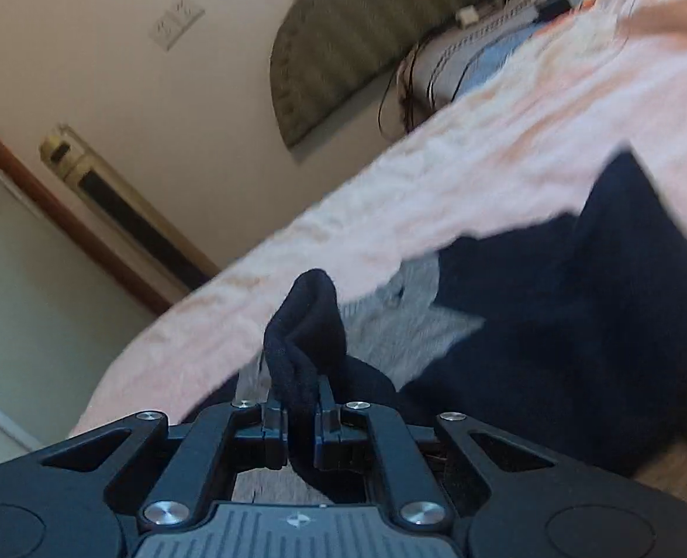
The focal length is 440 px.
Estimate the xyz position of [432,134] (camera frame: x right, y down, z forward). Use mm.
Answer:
(103, -163, 468)

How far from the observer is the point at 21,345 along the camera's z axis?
925 millimetres

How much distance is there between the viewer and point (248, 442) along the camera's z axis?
0.092 meters

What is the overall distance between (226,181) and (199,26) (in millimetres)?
486

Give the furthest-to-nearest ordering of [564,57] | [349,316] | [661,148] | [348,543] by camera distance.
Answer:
[564,57] > [349,316] > [661,148] > [348,543]

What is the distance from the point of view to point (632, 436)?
12.0 cm

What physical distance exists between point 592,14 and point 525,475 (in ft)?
1.693

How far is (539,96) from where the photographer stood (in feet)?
1.134

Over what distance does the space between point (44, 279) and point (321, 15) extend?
114.1 cm

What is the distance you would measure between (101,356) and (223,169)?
0.688m

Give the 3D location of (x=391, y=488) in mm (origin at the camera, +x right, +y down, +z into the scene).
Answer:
(8, 34, 64)

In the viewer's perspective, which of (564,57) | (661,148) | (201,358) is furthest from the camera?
(201,358)

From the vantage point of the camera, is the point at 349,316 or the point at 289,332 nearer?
the point at 289,332

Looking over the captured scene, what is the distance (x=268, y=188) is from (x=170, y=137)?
0.342 metres

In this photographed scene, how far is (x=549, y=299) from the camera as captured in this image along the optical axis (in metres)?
0.188

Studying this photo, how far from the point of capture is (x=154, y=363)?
57.4cm

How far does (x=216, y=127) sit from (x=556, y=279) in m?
1.189

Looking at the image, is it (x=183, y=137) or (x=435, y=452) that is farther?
(x=183, y=137)

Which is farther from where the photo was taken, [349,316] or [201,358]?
[201,358]

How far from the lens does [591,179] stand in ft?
0.760

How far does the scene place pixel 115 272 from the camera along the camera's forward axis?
4.553ft

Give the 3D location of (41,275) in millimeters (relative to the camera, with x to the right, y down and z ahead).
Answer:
(-933, -13, 1124)

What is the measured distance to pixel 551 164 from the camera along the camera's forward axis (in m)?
0.271
